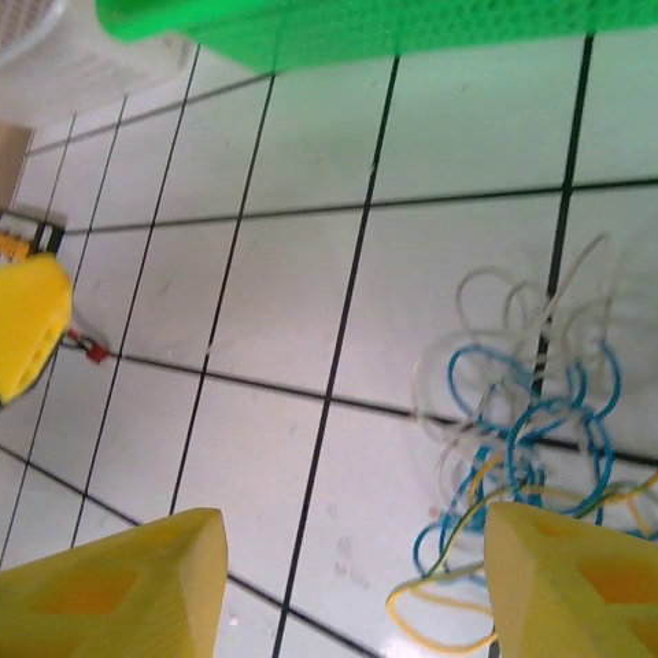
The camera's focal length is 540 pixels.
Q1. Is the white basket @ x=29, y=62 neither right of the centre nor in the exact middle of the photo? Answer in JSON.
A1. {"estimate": "yes"}

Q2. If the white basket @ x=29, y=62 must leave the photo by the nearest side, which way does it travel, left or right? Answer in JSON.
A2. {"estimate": "left"}

